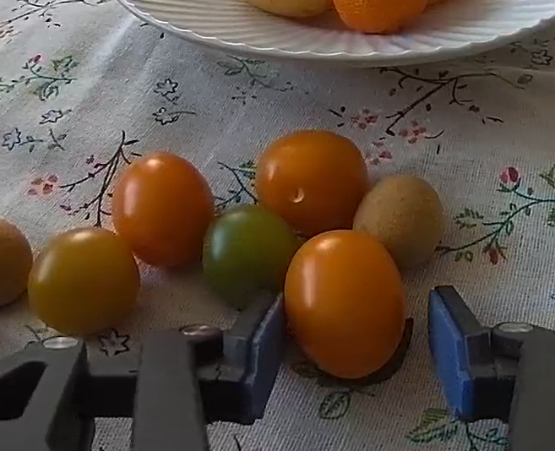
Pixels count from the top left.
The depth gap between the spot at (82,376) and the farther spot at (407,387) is 7 centimetres.
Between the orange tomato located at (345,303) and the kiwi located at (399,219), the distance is 3 centimetres.
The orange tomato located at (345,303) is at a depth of 15 centimetres.
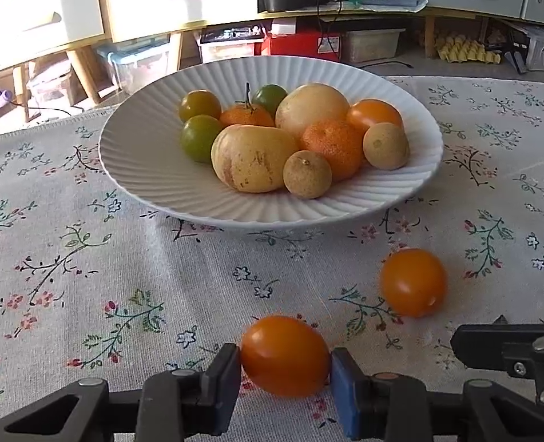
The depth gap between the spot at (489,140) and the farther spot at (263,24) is 81 centimetres.
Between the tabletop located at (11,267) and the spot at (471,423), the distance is 23 centimetres.
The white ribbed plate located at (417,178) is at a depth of 21 centimetres.
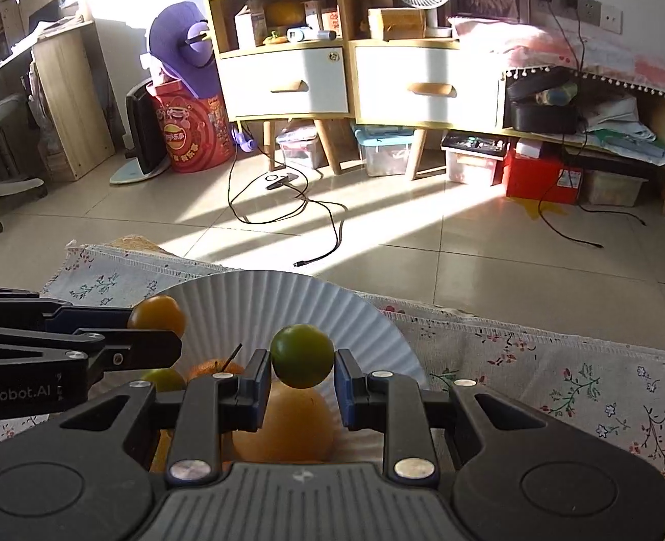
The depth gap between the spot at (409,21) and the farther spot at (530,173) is 13 centimetres.
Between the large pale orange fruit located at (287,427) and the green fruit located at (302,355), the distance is 4 centimetres.
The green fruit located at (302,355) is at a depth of 14 centimetres.
